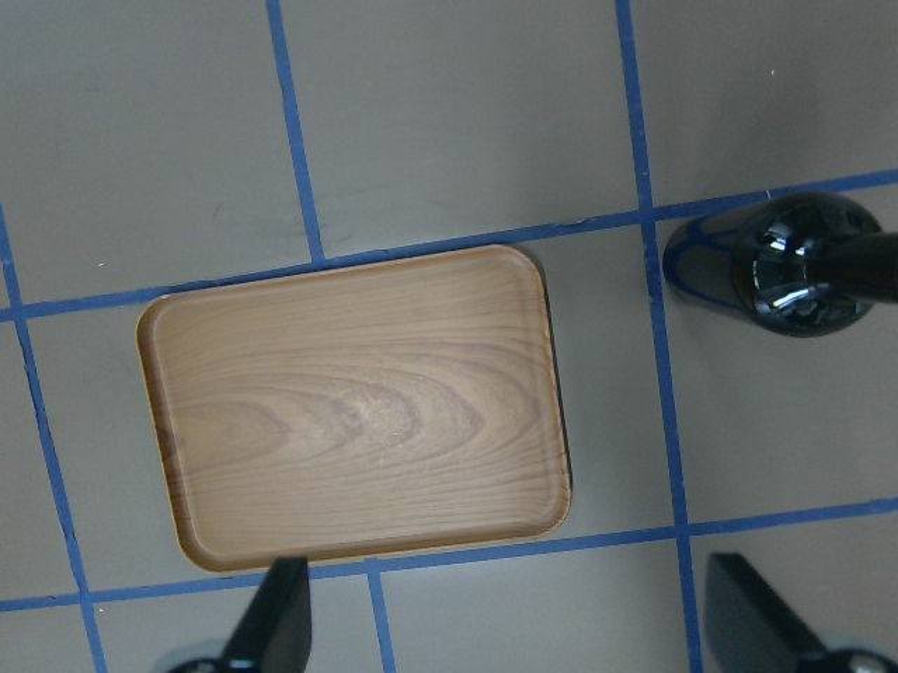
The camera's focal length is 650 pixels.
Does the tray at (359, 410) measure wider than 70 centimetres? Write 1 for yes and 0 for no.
0

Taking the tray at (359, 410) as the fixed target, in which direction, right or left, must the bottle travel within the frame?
Left

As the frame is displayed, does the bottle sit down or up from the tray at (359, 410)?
Up

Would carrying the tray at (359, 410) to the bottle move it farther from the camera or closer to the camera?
Closer

